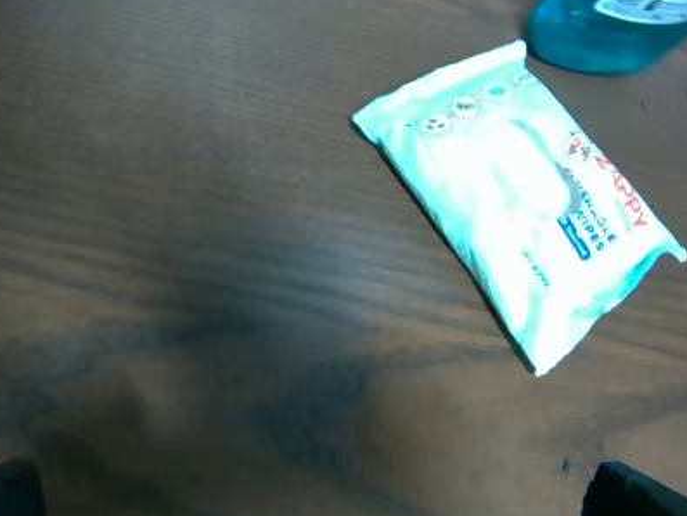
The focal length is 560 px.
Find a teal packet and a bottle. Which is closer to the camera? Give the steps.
Teal packet: pixel (558, 238), depth ≈ 20.3 cm
Bottle: pixel (608, 25), depth ≈ 26.7 cm
Depths: 20.3 < 26.7
Closer: teal packet
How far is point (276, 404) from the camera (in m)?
0.19
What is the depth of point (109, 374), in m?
0.18
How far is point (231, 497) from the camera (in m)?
0.18
